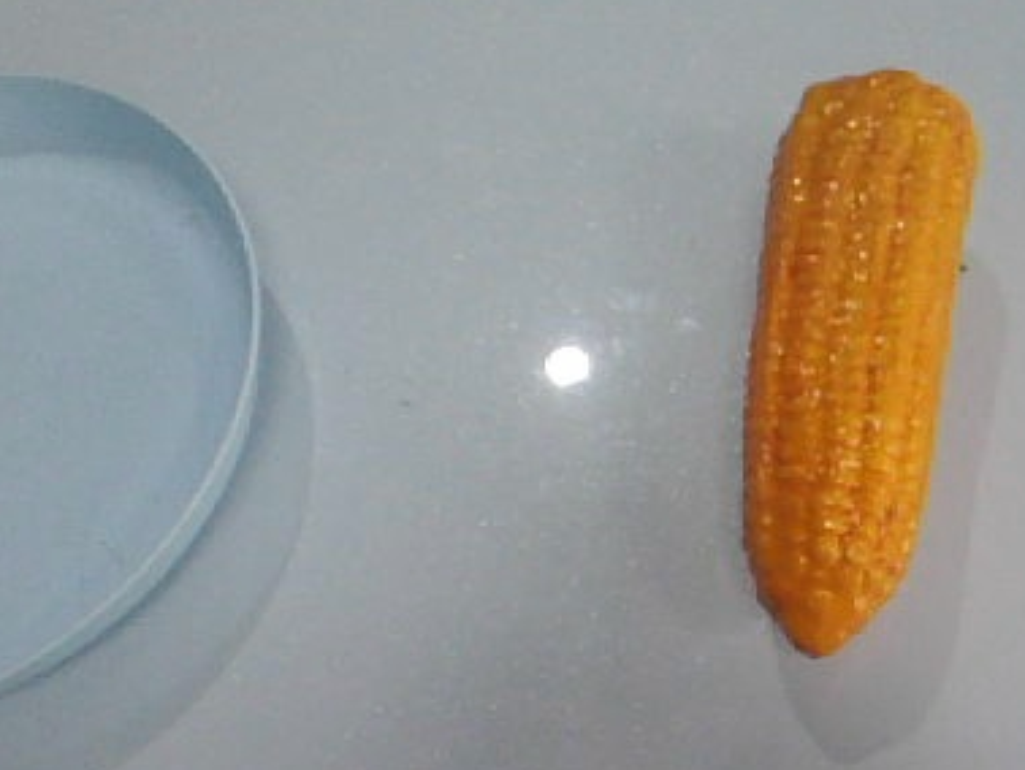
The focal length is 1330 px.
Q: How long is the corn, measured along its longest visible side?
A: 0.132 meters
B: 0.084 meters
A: A
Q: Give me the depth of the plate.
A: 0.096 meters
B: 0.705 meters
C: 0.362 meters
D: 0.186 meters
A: C
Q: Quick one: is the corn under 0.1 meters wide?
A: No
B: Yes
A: B
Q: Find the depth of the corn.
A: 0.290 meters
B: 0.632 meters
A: A
